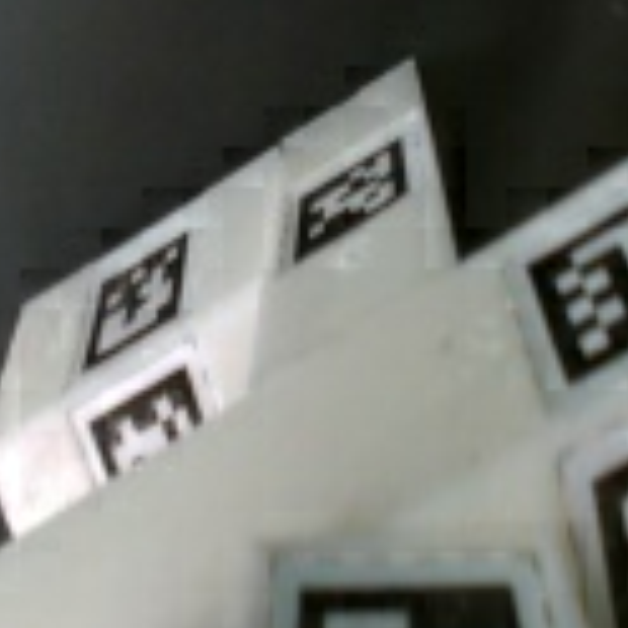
How far do you reckon the spot at <194, 68> is from the spot at <245, 235>, in m? Roughly is fine. 0.04 meters
Find the depth of the spot at <73, 427>. Use m. Roughly is fine. 0.14 meters
distance camera the spot at <468, 194>
Use m. Roughly is fine. 0.17 meters
